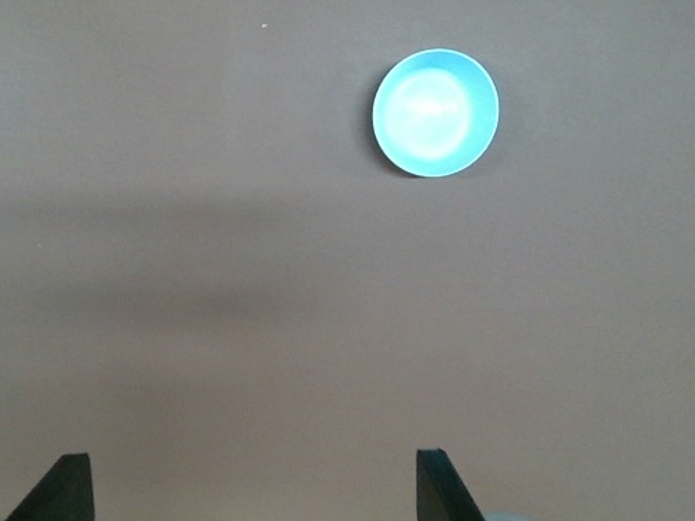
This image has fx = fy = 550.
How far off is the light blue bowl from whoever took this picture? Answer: 56.3 cm
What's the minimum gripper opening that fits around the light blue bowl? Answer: 12.2 cm
